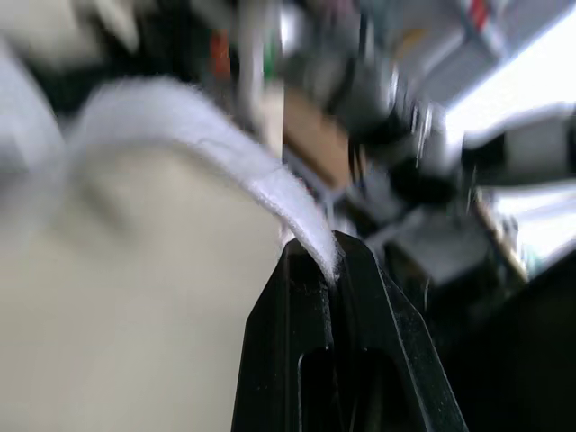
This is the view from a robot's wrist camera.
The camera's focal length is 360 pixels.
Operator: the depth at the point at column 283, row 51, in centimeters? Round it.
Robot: 22 centimeters, roughly.
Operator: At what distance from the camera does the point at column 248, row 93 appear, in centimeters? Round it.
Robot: The point at column 248, row 93 sits about 17 centimeters away.
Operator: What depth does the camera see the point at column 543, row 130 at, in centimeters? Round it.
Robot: Roughly 27 centimeters from the viewpoint.
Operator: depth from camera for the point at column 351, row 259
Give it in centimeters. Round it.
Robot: 7 centimeters or so.
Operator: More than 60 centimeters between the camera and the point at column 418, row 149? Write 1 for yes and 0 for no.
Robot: 0
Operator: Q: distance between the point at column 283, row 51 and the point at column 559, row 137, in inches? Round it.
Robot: Around 9 inches, point to point.
